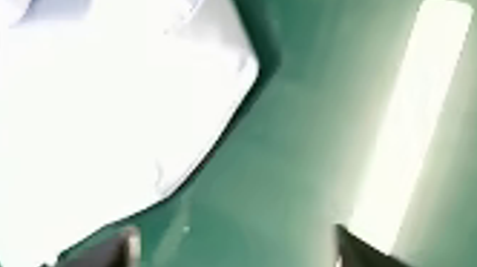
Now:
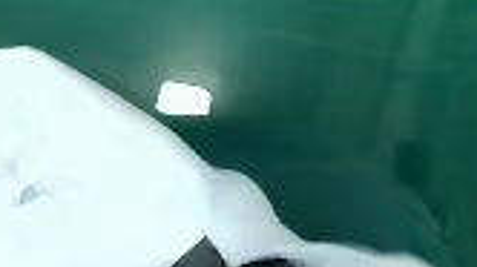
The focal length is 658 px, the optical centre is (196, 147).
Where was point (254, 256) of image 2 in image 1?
moved
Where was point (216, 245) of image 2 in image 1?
moved
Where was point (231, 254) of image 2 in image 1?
moved
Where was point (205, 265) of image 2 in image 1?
on the gripper
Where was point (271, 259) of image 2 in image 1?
on the gripper
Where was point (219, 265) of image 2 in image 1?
on the gripper
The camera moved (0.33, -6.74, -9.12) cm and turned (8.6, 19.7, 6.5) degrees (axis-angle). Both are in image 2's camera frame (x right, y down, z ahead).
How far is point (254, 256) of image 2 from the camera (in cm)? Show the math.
Match in image 1: it moved, so can't triangulate
Estimated depth ≈ 14.4 cm
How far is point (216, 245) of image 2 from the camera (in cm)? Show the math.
Match in image 1: it moved, so can't triangulate
Estimated depth ≈ 15.2 cm
